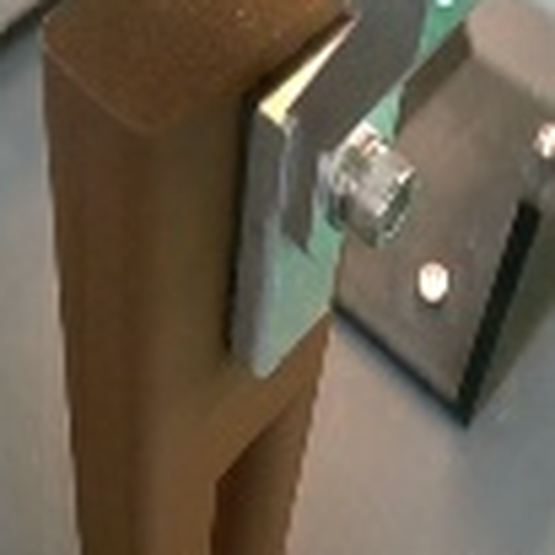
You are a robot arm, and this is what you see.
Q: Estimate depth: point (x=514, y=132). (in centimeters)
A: Roughly 35.2 cm.
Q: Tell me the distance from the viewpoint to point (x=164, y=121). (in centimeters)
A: Roughly 11.6 cm from the viewpoint.
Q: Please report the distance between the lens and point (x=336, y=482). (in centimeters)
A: 27.1 cm, roughly.
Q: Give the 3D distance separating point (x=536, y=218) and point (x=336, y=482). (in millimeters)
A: Around 85 mm.
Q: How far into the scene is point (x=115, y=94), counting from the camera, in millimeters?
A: Looks like 118 mm.
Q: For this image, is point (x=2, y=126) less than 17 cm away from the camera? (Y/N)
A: N
